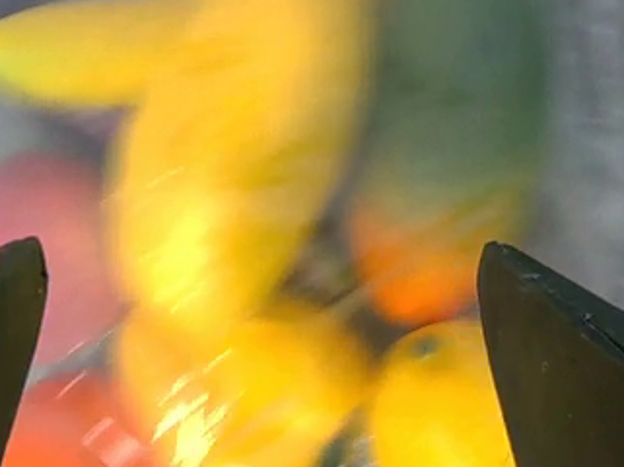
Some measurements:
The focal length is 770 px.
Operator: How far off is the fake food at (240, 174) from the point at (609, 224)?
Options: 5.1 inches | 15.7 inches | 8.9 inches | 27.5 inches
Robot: 5.1 inches
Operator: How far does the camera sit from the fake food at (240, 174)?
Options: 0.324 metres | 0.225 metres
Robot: 0.225 metres
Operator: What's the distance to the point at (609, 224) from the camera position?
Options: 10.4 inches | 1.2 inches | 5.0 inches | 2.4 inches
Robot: 10.4 inches
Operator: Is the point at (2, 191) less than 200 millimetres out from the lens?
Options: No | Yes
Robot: No
